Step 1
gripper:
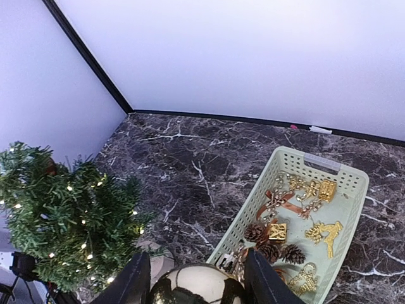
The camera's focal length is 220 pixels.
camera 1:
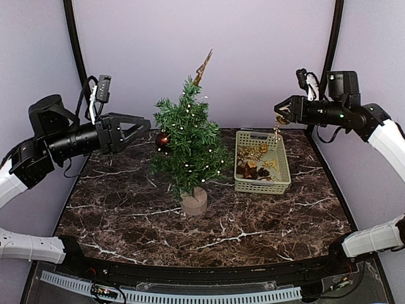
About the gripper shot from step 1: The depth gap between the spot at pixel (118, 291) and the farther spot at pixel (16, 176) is 131mm.
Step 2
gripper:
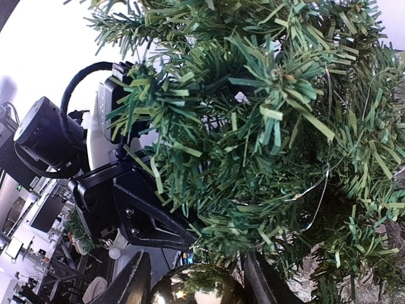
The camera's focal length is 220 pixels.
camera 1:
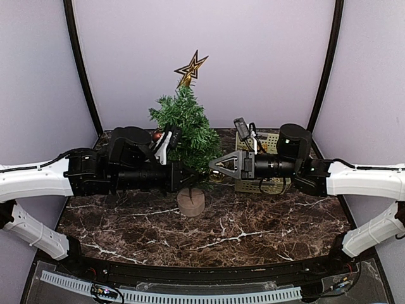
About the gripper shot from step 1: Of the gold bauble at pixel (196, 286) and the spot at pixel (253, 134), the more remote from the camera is the spot at pixel (253, 134).
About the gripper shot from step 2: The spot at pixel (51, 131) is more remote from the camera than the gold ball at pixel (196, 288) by 101mm.
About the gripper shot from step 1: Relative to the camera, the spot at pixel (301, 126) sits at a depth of 568mm.
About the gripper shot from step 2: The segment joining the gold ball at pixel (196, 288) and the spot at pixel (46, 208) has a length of 1034mm.
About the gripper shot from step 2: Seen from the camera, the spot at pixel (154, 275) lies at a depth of 582mm.
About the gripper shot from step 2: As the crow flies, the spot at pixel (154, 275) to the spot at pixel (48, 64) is 750mm.
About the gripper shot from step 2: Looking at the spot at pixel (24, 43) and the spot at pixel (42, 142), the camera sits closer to the spot at pixel (42, 142).
